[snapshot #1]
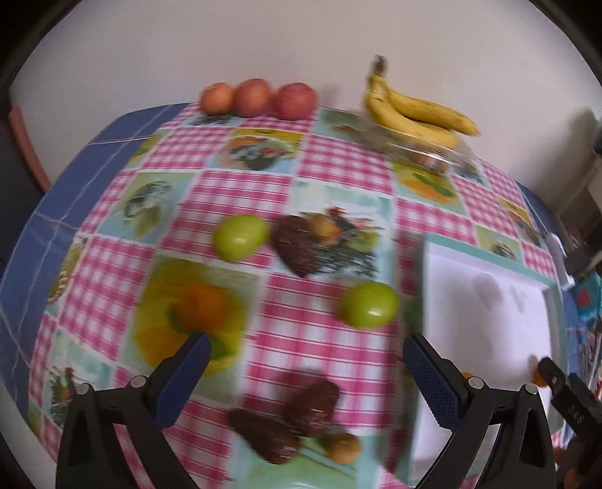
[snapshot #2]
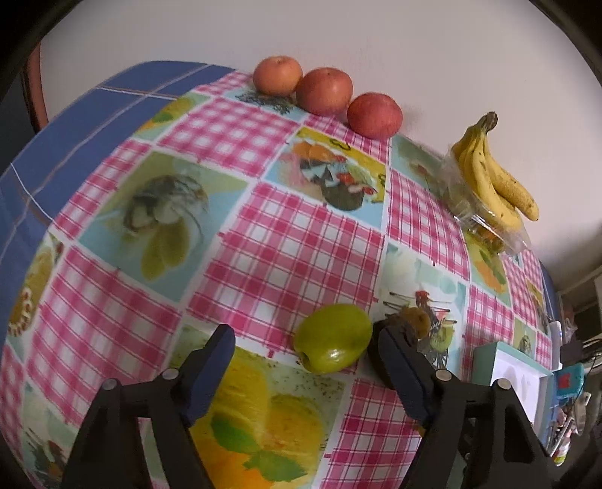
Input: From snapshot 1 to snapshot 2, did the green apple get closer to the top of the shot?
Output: no
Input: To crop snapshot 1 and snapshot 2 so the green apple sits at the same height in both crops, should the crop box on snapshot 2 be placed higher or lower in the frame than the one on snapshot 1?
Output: lower
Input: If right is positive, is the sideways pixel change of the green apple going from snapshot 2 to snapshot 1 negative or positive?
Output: negative
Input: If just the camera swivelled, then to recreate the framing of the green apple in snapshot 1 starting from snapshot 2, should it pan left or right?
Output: right
